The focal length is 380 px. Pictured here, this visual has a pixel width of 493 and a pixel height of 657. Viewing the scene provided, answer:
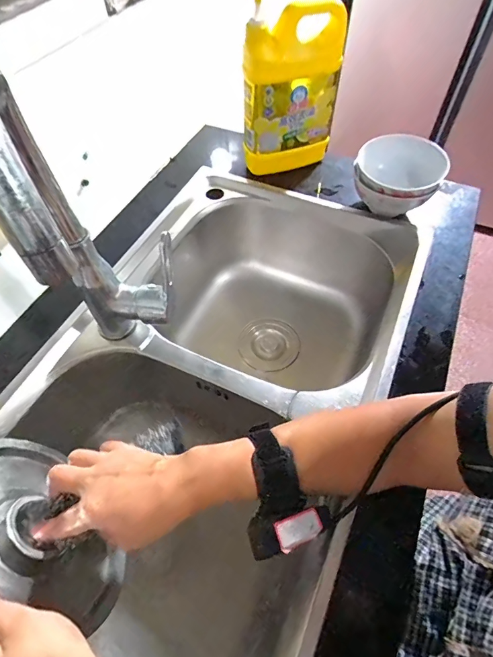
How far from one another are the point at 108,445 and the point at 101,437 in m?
0.217

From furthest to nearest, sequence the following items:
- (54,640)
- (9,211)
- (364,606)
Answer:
(364,606), (54,640), (9,211)

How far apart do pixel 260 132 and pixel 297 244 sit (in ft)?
0.601

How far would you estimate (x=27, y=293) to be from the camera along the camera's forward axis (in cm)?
49.1

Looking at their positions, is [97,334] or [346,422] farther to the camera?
[97,334]

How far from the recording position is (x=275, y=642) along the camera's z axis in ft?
1.352

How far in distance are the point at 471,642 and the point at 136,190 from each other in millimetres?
743

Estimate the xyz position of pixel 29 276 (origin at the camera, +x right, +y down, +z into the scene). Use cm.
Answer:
(-27.6, -6.6, 48.4)

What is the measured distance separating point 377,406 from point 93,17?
54.5 cm

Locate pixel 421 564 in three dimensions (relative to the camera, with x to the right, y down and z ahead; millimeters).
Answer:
(212, 286, 461)

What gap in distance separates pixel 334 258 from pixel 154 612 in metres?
0.554

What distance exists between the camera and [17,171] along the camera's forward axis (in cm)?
17.3

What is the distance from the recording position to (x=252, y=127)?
0.581m

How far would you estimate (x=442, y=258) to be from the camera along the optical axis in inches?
21.06

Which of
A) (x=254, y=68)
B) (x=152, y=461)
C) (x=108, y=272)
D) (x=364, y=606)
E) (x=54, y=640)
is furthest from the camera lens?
(x=254, y=68)

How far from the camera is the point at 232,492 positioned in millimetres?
323

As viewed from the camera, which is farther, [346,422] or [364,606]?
[364,606]

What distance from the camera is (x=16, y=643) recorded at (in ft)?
0.807

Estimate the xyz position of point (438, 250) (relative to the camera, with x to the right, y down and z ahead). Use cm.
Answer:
(27.1, -11.0, 53.6)

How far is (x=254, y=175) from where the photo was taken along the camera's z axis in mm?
650

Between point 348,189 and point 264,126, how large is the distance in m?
0.163

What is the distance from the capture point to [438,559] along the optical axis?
1.509 ft

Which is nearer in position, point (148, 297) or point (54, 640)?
point (54, 640)
